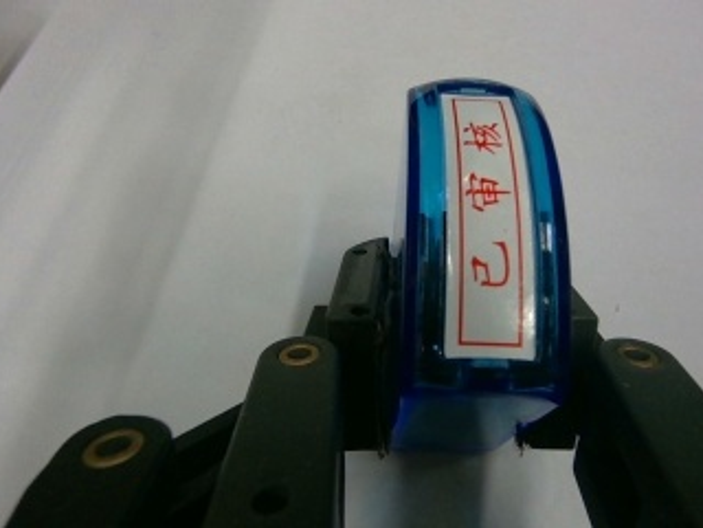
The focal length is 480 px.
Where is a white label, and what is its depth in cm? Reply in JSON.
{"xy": [493, 227], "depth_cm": 5.0}
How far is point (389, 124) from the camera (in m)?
0.138
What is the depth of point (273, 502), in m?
0.047
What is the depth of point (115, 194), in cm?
12.2
